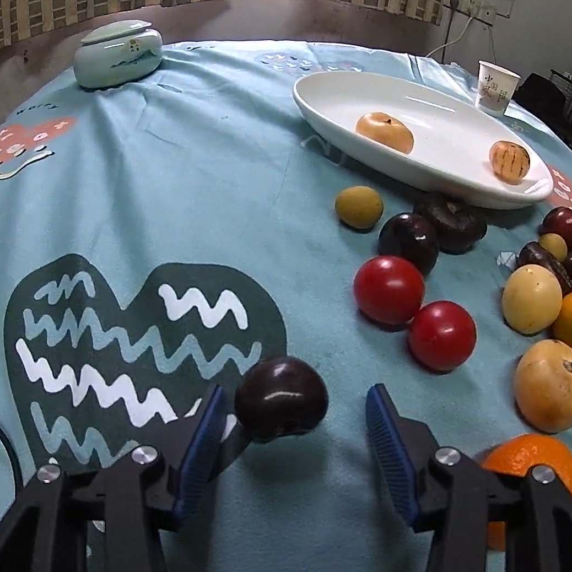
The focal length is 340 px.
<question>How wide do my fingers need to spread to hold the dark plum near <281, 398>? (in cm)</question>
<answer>That'd be about 3.1 cm.</answer>
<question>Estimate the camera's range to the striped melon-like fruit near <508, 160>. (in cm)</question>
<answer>Somewhere near 23.9 cm.</answer>
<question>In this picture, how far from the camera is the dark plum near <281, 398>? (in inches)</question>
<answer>Approximately 4.0 in.</answer>
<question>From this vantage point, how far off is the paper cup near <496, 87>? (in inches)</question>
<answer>Roughly 14.8 in.</answer>
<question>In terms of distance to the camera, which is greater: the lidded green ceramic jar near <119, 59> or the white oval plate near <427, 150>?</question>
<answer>The lidded green ceramic jar is the more distant one.</answer>
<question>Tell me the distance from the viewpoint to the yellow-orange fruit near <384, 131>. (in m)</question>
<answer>Maybe 0.211 m.</answer>
